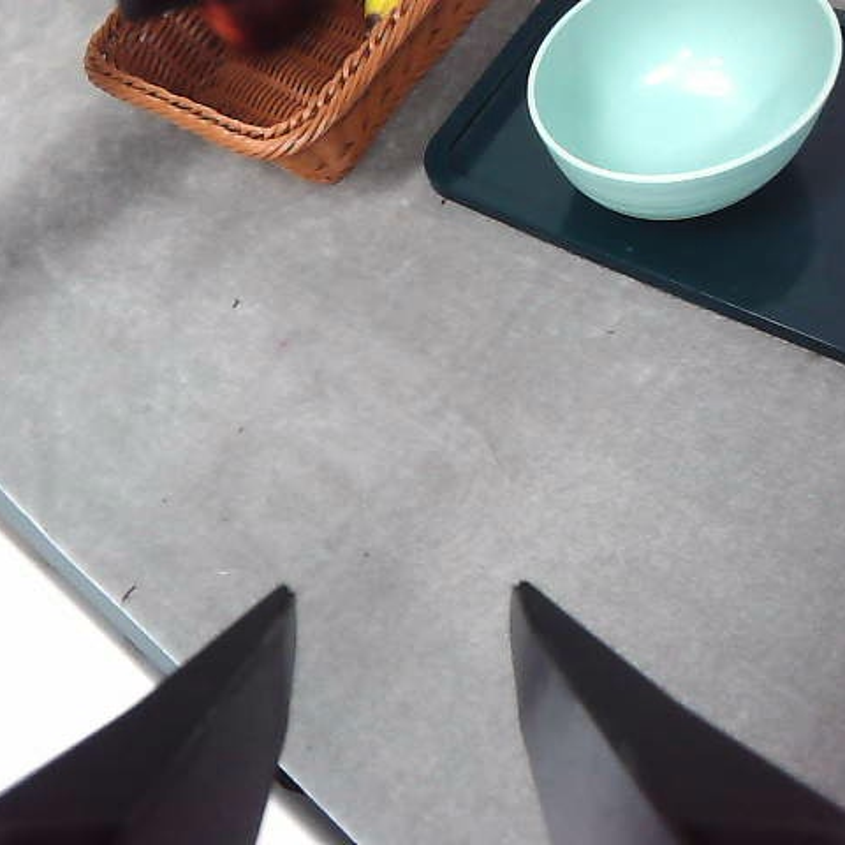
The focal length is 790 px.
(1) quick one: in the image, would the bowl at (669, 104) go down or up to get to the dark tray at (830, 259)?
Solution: down
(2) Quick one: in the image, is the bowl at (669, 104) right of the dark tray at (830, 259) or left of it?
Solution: left
